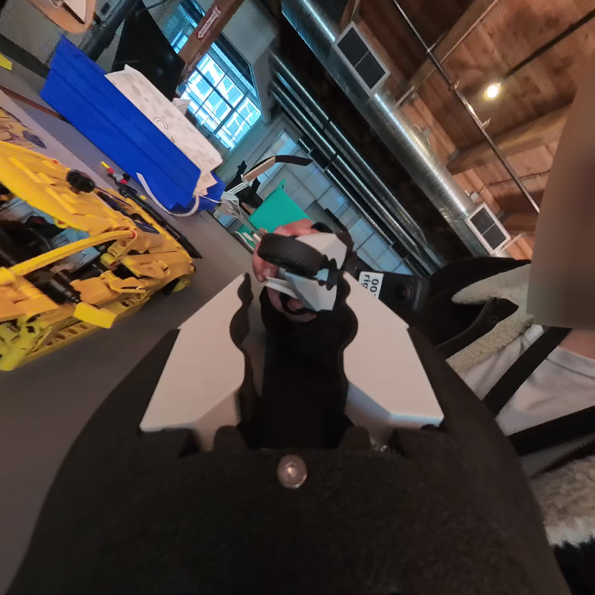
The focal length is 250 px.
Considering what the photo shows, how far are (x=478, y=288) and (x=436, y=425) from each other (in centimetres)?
31.2

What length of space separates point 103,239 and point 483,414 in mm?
189

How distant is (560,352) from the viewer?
0.754ft

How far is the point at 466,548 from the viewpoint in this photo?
0.041 meters

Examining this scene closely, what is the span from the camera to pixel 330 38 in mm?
2863

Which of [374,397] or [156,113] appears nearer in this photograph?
[374,397]

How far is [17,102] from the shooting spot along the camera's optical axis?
1.130 feet

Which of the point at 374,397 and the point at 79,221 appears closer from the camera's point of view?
the point at 374,397

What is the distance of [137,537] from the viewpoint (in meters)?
0.041

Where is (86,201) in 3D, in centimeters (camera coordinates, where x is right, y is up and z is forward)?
(-13.1, 6.0, 15.5)

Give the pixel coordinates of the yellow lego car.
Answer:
(80, 257)

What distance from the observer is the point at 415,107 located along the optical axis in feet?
11.831

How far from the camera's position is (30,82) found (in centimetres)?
44.5

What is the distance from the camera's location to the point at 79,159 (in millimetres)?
359

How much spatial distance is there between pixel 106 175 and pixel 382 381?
0.504 meters

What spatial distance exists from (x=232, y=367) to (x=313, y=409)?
22.2 cm

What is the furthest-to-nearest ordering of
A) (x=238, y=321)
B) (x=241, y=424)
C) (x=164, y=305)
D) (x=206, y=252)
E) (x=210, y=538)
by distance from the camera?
(x=206, y=252), (x=164, y=305), (x=241, y=424), (x=238, y=321), (x=210, y=538)

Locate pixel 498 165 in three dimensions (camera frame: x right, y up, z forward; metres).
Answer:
(2.704, 1.770, 3.359)
